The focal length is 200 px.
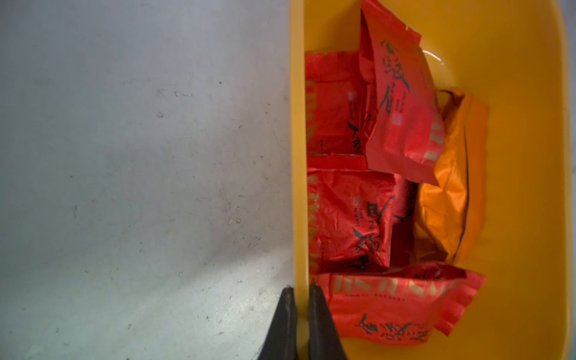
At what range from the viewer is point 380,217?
111 millimetres

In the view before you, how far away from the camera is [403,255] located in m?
0.123

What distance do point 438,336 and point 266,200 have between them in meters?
0.136

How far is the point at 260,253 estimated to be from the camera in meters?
0.139

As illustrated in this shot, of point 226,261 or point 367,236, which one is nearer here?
point 367,236

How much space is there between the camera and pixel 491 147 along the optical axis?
136mm

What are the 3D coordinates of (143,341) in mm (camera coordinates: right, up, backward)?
(-91, -94, -124)

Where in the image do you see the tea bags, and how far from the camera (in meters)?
(352, 218), 0.113 meters

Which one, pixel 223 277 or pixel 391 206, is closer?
pixel 391 206

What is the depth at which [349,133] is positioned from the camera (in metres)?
0.122

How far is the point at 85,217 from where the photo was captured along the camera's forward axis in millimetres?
115

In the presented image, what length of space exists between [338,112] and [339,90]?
0.039ft

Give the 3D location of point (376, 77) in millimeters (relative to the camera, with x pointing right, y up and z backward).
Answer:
(39, 44, -93)

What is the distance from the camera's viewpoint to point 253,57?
0.440 ft

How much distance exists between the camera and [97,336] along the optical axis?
118mm

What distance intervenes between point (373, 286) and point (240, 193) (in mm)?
93

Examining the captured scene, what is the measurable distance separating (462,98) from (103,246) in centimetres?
23.1

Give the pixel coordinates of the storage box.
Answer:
[299, 149]
